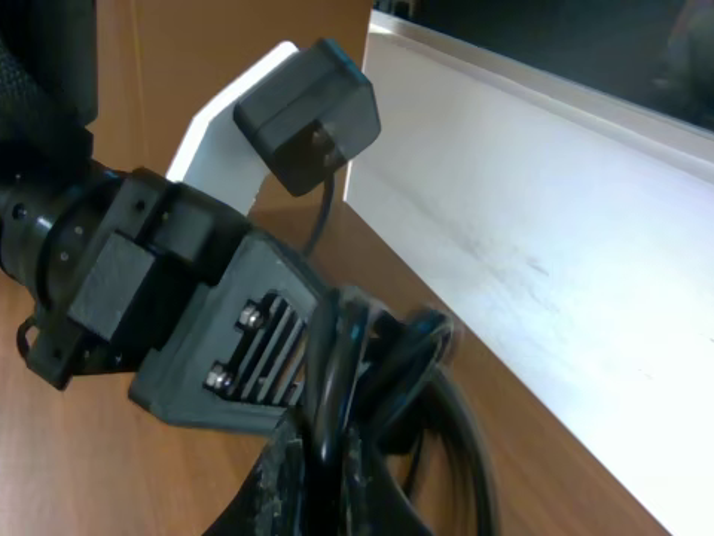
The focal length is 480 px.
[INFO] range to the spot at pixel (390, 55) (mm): 877
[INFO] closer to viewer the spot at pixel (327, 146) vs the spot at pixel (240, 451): spot at pixel (327, 146)
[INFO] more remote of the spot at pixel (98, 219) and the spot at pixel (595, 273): spot at pixel (595, 273)
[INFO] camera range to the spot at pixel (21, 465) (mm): 506
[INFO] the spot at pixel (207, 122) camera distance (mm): 163
